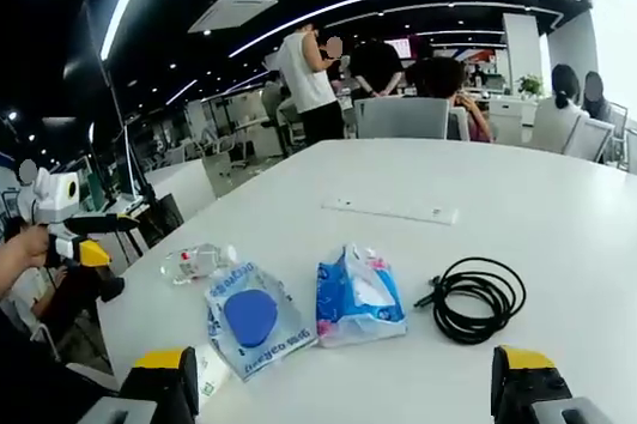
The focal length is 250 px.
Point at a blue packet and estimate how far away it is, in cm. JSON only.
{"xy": [358, 298], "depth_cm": 27.6}
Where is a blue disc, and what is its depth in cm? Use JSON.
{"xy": [249, 310], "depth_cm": 35.5}
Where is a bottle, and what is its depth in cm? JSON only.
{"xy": [195, 262], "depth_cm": 43.8}
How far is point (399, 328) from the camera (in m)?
0.27
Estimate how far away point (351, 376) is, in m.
0.25
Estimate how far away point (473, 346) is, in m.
0.24
